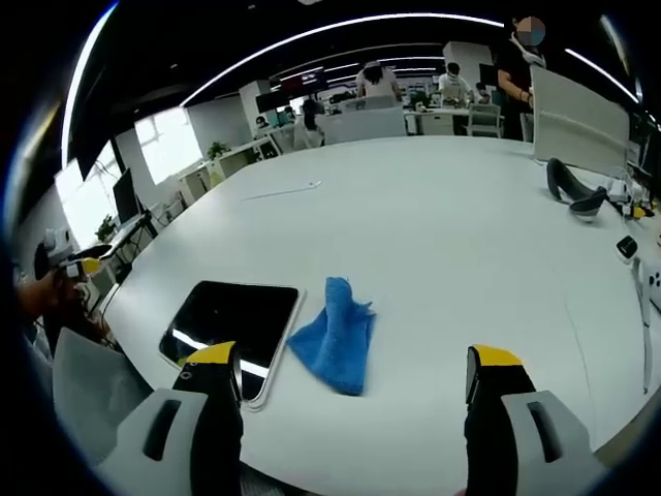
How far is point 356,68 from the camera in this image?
401.3cm

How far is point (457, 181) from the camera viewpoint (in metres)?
0.455

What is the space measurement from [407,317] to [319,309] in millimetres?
102

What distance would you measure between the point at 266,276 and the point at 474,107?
3.005 m

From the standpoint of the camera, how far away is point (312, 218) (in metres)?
0.439

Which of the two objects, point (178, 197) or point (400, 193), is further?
point (178, 197)

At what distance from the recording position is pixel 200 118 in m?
3.678

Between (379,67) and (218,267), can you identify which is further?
(379,67)

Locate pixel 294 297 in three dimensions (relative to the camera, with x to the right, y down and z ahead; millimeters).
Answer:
(-62, 58, 269)

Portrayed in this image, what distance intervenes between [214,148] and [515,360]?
4804 mm

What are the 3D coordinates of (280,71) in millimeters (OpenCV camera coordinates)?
(-1569, -4471, 3862)

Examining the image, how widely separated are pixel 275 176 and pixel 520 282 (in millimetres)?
858

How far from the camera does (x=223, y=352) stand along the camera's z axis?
0.087 meters

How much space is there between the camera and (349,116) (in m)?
1.032

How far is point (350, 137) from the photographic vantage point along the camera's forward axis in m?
1.097

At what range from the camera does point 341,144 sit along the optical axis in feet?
3.530

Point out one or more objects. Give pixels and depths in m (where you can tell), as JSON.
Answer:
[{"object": "monitor", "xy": [578, 118]}, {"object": "mirror", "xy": [232, 319]}, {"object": "headset", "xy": [573, 191]}, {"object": "cloth", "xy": [336, 336], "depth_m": 0.197}, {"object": "big white table", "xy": [444, 218], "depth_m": 0.344}]

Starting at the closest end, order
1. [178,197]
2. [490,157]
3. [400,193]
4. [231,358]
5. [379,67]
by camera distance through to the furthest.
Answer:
[231,358] < [400,193] < [490,157] < [379,67] < [178,197]
